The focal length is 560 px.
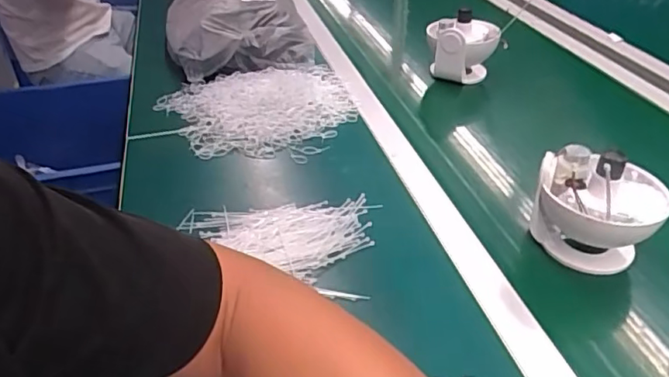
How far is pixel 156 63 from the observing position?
1.164 meters

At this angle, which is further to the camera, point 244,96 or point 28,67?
point 28,67

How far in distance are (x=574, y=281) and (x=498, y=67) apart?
0.428m

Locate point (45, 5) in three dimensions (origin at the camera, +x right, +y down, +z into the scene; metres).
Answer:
(-0.741, -0.467, 1.357)

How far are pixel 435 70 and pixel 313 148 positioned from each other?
0.286 m

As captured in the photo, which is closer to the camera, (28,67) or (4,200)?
(4,200)

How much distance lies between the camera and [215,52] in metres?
0.900

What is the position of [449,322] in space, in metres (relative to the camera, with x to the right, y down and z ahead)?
(0.101, 0.117, 0.515)

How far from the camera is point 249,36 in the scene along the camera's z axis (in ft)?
3.012

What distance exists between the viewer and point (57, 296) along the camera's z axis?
0.250 meters

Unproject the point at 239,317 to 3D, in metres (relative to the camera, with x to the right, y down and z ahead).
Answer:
(-0.053, 0.070, 0.311)

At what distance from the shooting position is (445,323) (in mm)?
514

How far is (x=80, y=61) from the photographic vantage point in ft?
4.402

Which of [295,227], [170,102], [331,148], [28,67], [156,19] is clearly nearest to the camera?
[295,227]

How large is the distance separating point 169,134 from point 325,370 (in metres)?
0.567

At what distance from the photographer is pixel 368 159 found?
0.740m

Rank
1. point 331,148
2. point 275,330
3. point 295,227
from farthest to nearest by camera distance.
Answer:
point 331,148, point 295,227, point 275,330

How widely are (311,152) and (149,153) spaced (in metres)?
0.227

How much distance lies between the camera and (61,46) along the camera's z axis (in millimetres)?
1330

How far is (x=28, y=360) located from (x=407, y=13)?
94.04 inches

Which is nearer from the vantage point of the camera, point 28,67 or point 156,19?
point 156,19

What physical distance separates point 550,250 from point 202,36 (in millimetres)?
616

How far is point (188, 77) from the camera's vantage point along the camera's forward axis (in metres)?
0.881
